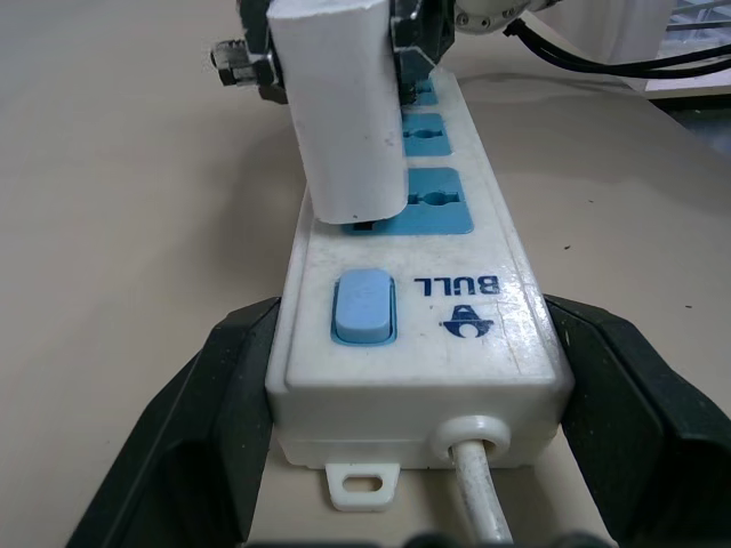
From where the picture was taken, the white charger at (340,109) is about 8 cm away.
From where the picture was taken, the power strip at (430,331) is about 9 cm away.
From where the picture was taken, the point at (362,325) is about 9 cm away.
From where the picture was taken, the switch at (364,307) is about 9 cm away.
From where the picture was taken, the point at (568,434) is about 8 cm away.
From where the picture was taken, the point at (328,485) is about 10 cm away.
